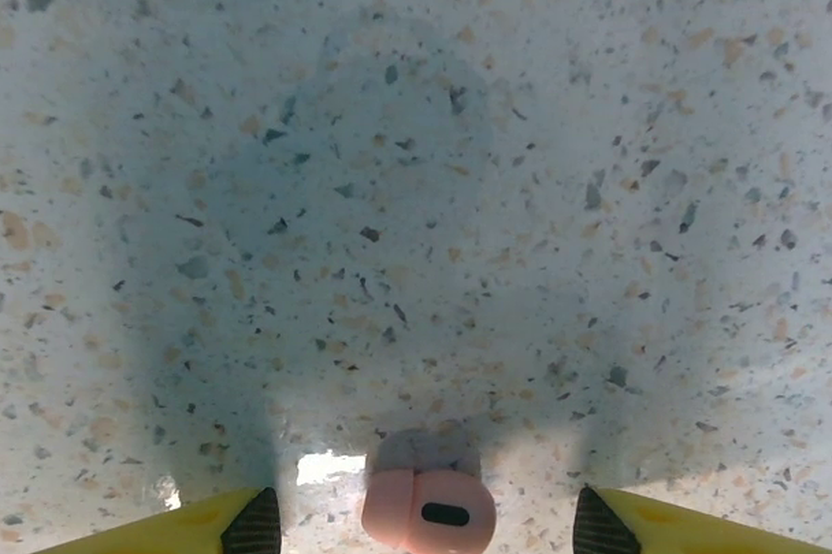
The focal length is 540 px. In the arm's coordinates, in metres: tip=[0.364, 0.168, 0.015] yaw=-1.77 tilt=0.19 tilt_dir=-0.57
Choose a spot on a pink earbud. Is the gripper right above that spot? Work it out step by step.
Pink earbud: pixel (435, 516)
Going straight down, the gripper lands at: (425, 516)
Offset right in the image ≈ 0.001 m
Offset up in the image ≈ 0.005 m
Image right, in the arm's axes = (cos(yaw), sin(yaw)) = (cos(-1.77), sin(-1.77)) = (-0.198, -0.980)
Image up, in the arm's axes = (-sin(yaw), cos(yaw)) = (0.980, -0.198)
Move = offset right × image right + offset up × image up = 0.001 × (-0.198, -0.980) + 0.005 × (0.980, -0.198) = (0.005, -0.002) m
Target = tip + move = (0.364, 0.168) + (0.005, -0.002) = (0.369, 0.166) m
Distance to move = √(0.005² + (-0.002)²) = 0.005 m
Lined up (within 0.02 m)? 0.005 < 0.02, so yes
